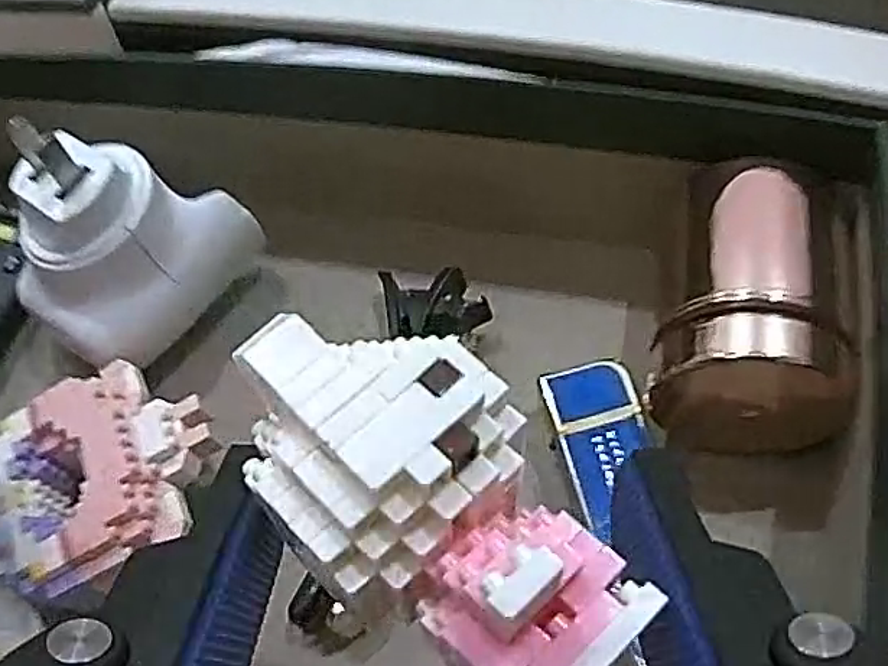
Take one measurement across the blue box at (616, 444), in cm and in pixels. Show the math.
True size ~ 2.0 cm
Endpoints: (561, 460), (647, 436)
Apparent size = sqrt((647 - 561)**2 + (460 - 436)**2) = 89 px
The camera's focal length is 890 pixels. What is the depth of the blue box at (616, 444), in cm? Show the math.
Depth = focal length * true size / apparent size = 890 * 2.0 / 89 = 20.0 cm
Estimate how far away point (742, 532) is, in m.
0.18
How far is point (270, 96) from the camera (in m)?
0.22
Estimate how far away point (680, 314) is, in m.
0.18
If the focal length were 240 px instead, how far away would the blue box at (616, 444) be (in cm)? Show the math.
Depth = focal length * true size / apparent size = 240 * 2.0 / 89 = 5.4 cm
